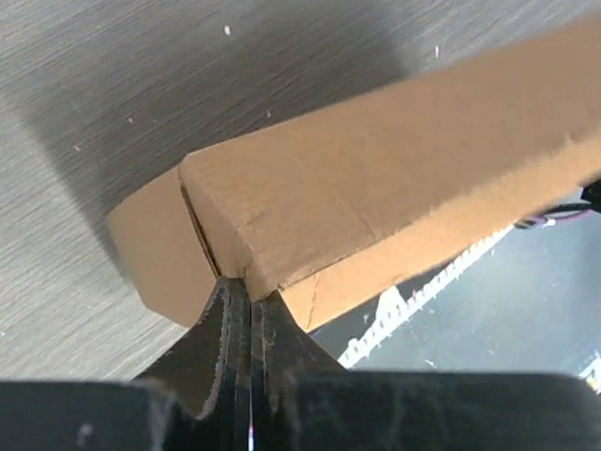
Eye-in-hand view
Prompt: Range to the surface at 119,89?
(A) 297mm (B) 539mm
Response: A

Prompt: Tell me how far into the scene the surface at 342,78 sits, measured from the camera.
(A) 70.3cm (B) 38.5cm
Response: B

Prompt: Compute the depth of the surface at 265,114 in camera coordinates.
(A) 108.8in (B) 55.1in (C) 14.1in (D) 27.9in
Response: C

